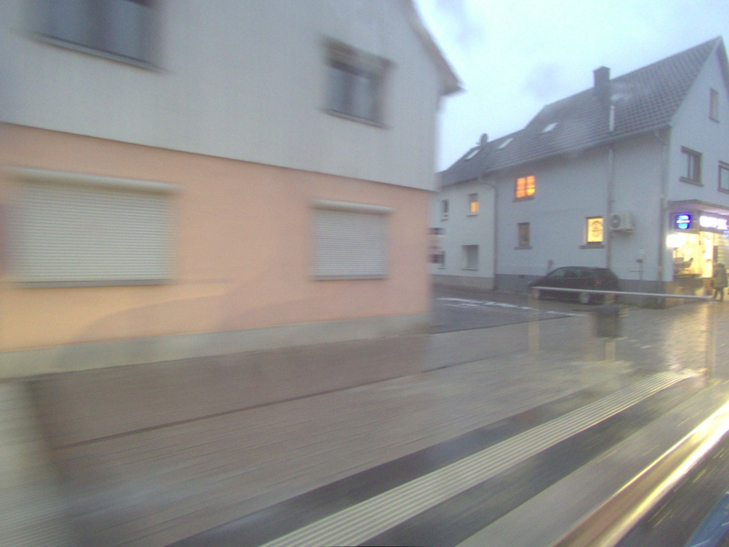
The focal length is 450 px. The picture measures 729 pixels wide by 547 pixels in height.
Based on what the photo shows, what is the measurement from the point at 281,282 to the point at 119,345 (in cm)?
242

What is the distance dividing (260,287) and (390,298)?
8.84 feet

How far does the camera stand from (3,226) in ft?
16.9

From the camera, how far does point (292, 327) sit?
24.1 ft

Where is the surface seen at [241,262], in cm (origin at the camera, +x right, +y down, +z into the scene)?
(-185, -16, 687)

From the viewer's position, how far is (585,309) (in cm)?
1481

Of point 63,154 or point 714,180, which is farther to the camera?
point 714,180

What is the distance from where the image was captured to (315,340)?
758 cm

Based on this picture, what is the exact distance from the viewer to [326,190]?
304 inches

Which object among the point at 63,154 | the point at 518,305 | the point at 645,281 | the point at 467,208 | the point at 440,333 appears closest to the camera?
the point at 63,154

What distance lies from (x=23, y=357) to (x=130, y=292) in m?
1.28

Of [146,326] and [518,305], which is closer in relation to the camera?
[146,326]

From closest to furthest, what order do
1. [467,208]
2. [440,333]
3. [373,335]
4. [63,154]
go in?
1. [63,154]
2. [373,335]
3. [440,333]
4. [467,208]

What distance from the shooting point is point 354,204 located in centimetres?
791

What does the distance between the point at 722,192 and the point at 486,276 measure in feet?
37.1

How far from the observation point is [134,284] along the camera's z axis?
5.97 meters

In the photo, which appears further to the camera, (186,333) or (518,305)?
(518,305)

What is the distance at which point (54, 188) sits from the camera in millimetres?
5409

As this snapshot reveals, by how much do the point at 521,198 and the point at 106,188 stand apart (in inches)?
831

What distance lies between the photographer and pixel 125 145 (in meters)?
5.85

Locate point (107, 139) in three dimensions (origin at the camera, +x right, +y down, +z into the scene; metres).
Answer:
(-3.19, -1.61, 5.70)

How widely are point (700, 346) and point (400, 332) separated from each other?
5608mm

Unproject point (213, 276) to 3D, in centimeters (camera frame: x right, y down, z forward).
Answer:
(-218, 4, 661)
